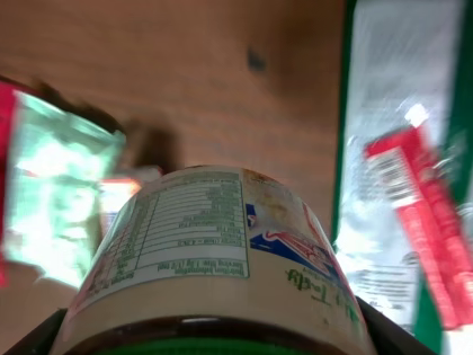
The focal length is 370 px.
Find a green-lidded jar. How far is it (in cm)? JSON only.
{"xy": [214, 319], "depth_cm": 5.9}
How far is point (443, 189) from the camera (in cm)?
20.6
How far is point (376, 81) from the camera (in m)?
0.207
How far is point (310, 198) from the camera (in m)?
0.237
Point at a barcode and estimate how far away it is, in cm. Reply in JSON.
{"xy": [389, 167], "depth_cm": 21.4}
